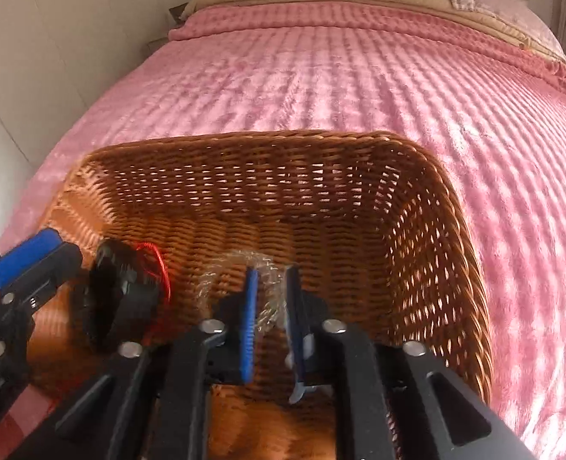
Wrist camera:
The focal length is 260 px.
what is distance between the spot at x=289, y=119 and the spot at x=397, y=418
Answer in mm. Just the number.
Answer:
282
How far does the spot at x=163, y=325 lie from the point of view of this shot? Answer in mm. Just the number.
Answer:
151
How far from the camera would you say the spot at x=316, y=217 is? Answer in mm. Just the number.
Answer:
187
